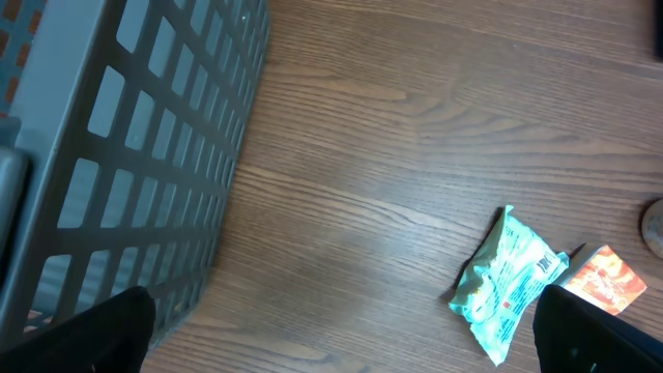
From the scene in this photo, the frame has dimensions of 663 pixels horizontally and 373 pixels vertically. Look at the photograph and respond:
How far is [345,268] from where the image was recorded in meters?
0.345

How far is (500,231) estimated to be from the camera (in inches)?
12.68

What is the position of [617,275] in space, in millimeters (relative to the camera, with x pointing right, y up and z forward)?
(261, -80, 306)

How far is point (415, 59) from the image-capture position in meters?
0.369

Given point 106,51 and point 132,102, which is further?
point 132,102

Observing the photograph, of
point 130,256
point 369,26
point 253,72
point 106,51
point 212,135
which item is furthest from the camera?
point 369,26

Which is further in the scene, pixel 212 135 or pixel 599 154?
pixel 599 154

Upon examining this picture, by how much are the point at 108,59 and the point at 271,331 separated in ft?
0.972

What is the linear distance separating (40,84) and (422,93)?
1.080ft

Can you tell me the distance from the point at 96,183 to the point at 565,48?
444mm

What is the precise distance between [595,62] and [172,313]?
0.477 metres

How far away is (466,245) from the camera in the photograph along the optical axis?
343 millimetres

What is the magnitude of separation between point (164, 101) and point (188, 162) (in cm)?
5.8

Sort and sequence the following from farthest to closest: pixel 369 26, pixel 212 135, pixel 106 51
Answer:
pixel 369 26 > pixel 212 135 > pixel 106 51

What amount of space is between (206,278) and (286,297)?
8.2cm

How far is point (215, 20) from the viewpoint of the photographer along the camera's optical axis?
0.210 m

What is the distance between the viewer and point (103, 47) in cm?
11.0

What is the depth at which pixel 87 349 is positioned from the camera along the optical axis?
2.58 inches

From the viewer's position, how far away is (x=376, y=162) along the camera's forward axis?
35.7cm

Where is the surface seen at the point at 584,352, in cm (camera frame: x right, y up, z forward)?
(5.8, -3.8, 7.6)

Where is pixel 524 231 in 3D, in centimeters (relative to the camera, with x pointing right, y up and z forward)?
(18.3, -4.2, 32.1)

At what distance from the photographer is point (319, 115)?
0.366 m

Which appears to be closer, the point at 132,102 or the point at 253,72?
the point at 132,102
